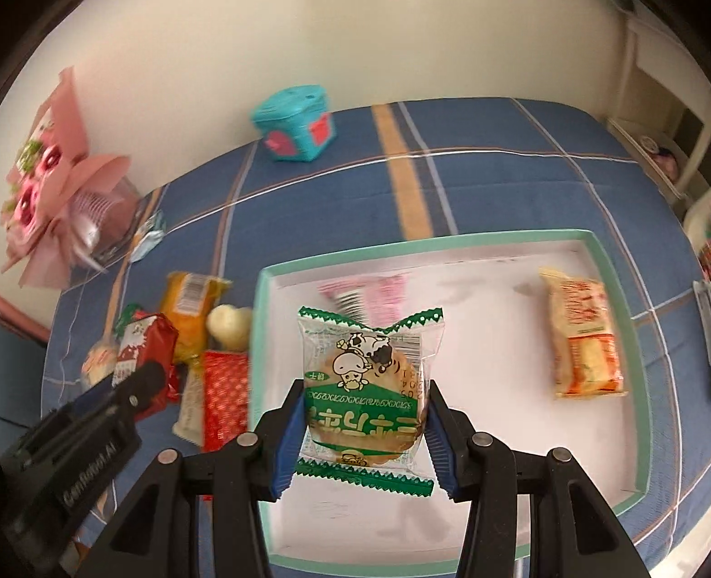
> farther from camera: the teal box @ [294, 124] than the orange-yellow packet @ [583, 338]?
yep
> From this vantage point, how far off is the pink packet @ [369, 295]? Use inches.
7.2 inches
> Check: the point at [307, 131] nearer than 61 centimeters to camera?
yep
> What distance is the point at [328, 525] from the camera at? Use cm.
14.7 centimeters
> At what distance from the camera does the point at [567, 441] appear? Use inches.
5.4 inches
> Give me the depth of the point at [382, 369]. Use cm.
10.0 centimeters
